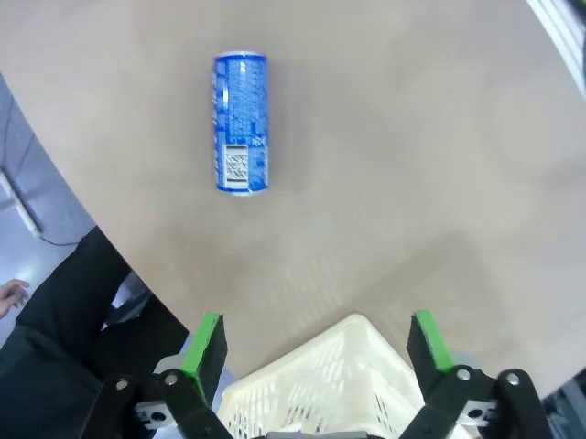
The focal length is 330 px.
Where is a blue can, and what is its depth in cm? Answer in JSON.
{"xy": [239, 78], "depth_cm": 27.3}
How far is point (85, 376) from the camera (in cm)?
52.2
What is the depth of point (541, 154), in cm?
29.9
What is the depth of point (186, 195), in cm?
36.6
